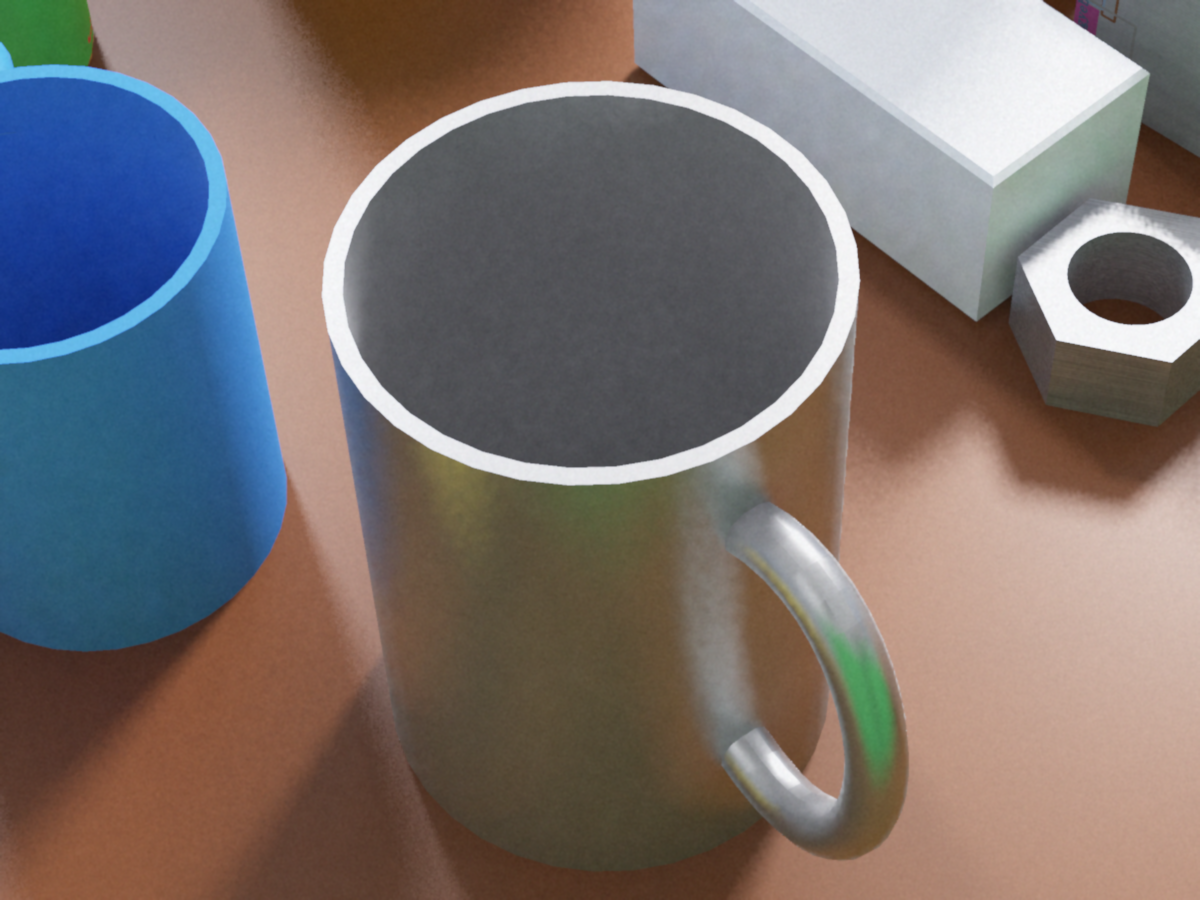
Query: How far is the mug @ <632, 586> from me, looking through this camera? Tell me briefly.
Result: The camera is 40.2 centimeters from the mug @ <632, 586>.
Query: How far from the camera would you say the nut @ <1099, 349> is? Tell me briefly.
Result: I'd say 51.5 centimeters.
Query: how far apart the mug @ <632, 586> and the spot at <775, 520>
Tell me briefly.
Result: approx 2.4 centimeters
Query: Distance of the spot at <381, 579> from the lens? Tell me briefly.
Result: It's about 43.8 centimeters away.
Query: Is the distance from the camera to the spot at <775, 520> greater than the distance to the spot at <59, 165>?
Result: no
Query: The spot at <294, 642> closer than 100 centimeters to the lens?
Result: yes
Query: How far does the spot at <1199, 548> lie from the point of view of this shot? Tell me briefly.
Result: The camera is 51.0 centimeters from the spot at <1199, 548>.
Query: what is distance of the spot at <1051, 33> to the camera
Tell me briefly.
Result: The camera is 53.7 centimeters from the spot at <1051, 33>.
